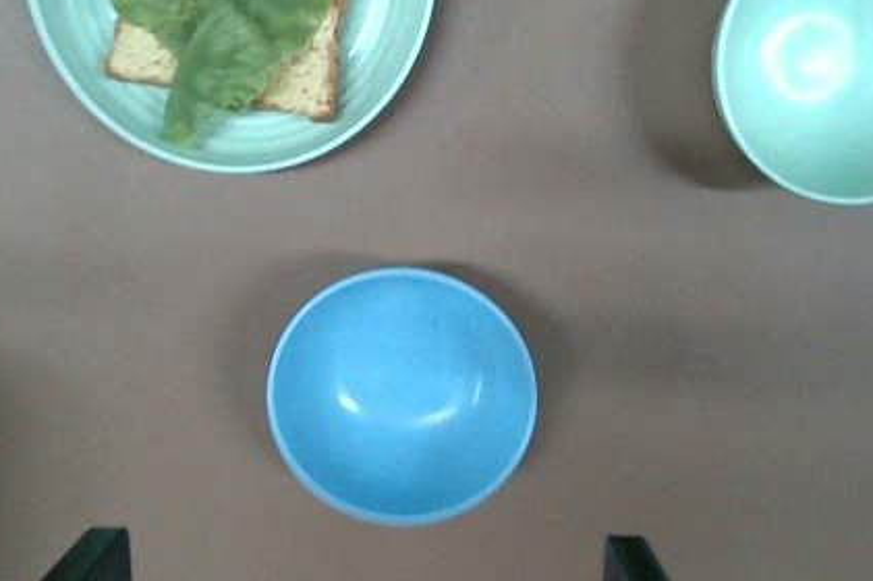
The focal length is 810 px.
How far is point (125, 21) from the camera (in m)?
0.384
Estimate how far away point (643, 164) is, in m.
0.427
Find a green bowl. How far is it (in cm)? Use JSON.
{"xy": [865, 52], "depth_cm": 40.1}
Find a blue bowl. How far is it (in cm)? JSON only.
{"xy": [401, 395], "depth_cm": 45.1}
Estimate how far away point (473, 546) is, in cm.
48.1
